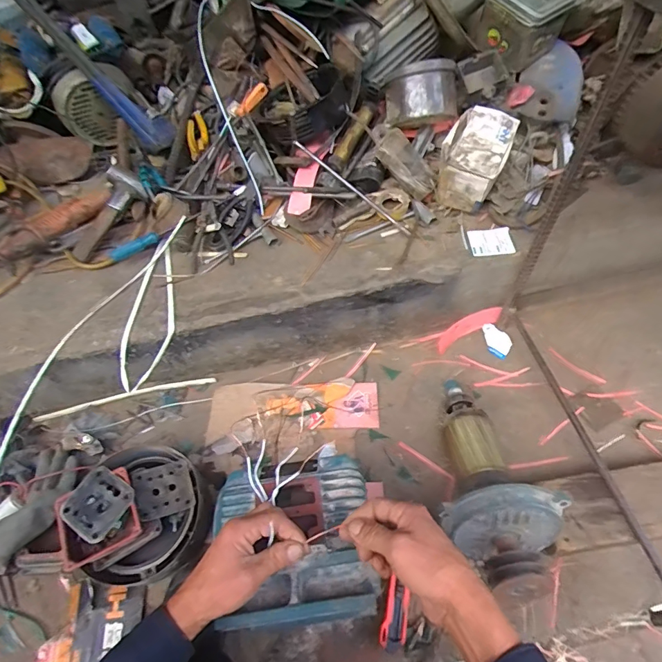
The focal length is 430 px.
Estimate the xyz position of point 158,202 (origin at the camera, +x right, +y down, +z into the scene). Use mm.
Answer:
(-342, -255, 848)

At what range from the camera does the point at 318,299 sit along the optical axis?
0.761 m

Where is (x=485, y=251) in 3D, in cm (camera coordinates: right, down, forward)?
(28.0, -14.4, 77.2)

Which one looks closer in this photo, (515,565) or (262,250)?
(515,565)

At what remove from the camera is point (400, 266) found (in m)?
0.770

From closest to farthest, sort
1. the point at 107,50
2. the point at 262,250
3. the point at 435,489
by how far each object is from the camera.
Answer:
the point at 435,489
the point at 262,250
the point at 107,50

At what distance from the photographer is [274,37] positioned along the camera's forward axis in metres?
0.908

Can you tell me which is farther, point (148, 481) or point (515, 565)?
point (148, 481)

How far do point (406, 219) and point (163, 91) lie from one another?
0.796m

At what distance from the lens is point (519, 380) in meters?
0.824

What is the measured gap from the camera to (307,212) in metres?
0.816

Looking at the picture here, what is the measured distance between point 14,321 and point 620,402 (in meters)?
1.137

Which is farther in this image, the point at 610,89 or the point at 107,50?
the point at 107,50

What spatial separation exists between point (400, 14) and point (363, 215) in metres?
0.379

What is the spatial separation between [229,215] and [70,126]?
0.558m

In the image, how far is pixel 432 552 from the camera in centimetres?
37.7

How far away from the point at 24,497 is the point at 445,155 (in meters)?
0.947

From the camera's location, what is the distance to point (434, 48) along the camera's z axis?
2.820 feet

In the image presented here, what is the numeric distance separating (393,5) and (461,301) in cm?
57.7

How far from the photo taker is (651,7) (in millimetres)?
412

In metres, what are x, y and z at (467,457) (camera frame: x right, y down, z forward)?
(0.205, 0.190, 0.643)

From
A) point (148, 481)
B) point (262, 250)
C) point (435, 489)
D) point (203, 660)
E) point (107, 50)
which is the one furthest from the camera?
point (107, 50)

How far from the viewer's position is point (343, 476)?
56.8 cm
